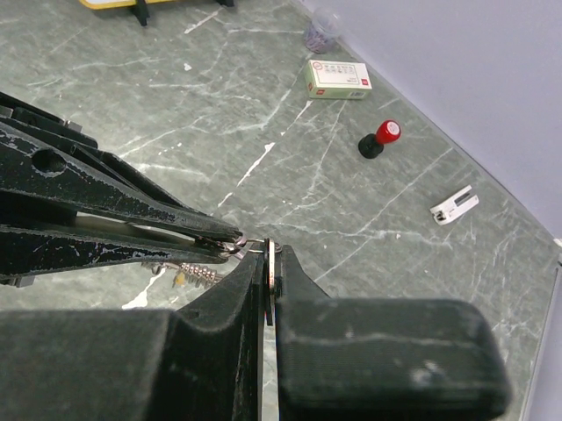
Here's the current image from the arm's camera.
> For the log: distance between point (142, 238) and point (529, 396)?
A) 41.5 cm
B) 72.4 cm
B
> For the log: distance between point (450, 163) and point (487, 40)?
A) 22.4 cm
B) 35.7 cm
A
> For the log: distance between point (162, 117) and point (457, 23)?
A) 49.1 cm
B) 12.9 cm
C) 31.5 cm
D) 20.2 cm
A
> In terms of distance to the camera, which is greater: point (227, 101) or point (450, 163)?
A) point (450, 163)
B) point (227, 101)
A
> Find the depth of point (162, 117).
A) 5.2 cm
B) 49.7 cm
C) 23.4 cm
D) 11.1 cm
B
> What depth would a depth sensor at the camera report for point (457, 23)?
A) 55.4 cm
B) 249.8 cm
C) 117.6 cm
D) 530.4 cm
A
